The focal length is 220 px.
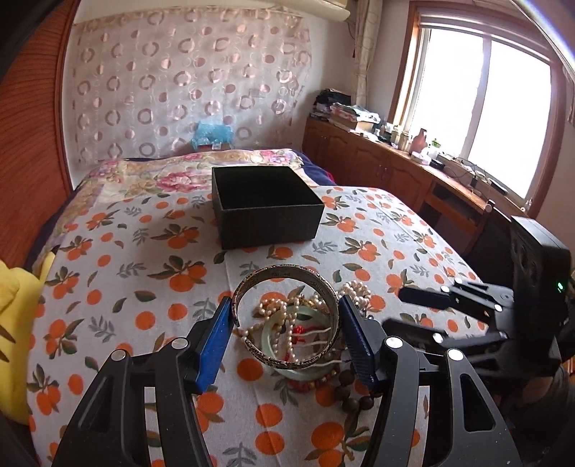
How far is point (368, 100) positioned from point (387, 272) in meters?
2.207

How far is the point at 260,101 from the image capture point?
1.769m

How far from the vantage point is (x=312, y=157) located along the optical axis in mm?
2163

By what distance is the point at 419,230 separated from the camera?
15.45 inches

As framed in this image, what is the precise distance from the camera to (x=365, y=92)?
5.595ft

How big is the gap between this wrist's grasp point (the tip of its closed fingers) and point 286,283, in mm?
106

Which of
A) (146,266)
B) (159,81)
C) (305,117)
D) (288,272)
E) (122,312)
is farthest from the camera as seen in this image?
(305,117)

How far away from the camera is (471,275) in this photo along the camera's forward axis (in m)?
0.310

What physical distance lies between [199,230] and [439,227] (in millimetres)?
1696

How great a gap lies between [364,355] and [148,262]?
0.242 meters

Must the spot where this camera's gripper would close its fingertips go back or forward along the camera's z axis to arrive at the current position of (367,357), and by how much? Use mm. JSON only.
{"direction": "back", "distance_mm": 60}

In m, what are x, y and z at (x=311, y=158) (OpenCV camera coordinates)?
(0.256, -0.901, 2.177)

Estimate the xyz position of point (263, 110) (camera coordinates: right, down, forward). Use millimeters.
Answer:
(-230, -1287, 1834)

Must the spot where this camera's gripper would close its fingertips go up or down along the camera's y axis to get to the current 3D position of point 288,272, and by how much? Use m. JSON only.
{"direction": "up", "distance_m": 0.018}

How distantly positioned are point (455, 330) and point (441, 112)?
1965mm

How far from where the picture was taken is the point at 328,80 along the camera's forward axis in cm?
184.2

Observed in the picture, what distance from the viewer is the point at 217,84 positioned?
152.0cm

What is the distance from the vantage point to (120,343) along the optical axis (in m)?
0.142

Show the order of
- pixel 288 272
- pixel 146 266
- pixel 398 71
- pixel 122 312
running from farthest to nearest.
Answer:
1. pixel 398 71
2. pixel 146 266
3. pixel 122 312
4. pixel 288 272

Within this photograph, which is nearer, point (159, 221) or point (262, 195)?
point (159, 221)

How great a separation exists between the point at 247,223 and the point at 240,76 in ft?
6.601

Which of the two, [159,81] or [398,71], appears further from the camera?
[398,71]

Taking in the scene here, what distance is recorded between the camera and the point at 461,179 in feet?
3.812

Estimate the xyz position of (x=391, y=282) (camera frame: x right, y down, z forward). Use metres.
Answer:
(0.136, 0.050, 0.264)

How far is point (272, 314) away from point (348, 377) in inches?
3.49

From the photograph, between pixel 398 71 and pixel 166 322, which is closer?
pixel 166 322

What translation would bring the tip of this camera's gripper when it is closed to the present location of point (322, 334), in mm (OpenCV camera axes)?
(33, 48, 61)
